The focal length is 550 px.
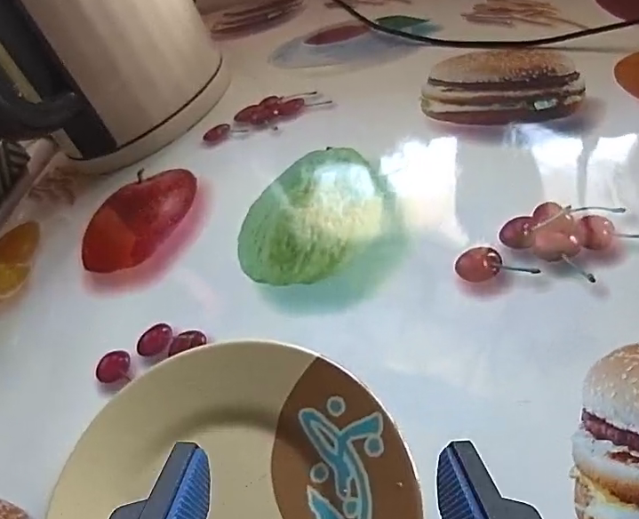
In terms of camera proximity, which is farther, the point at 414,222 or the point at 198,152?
the point at 198,152

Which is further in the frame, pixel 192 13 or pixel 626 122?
pixel 192 13

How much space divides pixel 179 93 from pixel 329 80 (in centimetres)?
10.2

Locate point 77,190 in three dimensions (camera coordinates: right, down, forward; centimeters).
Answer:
(-17.8, -5.4, 37.5)

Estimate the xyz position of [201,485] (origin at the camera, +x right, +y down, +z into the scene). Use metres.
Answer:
(-0.025, 0.048, 0.107)

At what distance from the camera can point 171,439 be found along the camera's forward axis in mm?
200

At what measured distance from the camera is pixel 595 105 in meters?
0.255

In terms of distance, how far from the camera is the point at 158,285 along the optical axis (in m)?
0.274

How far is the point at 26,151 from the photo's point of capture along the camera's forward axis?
458 mm

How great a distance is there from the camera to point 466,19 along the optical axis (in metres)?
0.349

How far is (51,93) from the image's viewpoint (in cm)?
30.8

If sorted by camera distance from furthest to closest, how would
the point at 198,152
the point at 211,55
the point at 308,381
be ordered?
the point at 211,55 → the point at 198,152 → the point at 308,381

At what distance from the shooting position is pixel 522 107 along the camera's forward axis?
0.887ft

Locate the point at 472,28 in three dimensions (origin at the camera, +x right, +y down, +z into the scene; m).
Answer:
(0.103, -0.158, 0.339)

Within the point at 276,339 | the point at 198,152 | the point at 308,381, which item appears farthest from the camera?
the point at 198,152

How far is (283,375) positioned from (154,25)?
0.833ft

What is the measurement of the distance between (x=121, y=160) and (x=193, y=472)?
11.92 inches

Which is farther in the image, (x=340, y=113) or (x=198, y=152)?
(x=198, y=152)

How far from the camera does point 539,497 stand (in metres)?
0.151

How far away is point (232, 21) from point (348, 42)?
0.161 meters

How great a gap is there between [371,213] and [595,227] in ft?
0.334

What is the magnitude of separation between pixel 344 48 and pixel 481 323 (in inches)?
9.85

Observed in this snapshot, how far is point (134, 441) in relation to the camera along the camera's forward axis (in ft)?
0.660
